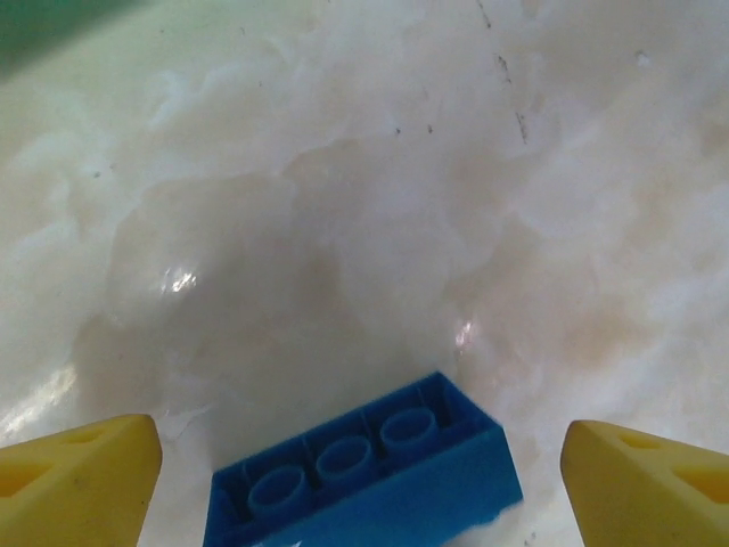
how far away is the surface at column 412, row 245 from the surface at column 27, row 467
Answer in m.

Approximately 0.088 meters.

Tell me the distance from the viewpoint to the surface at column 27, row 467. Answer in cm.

Approximately 7.1 centimeters.

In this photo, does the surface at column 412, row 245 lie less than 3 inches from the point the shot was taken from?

No.

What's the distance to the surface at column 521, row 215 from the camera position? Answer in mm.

Approximately 119 millimeters.

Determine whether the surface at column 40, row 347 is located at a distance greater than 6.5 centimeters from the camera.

Yes.

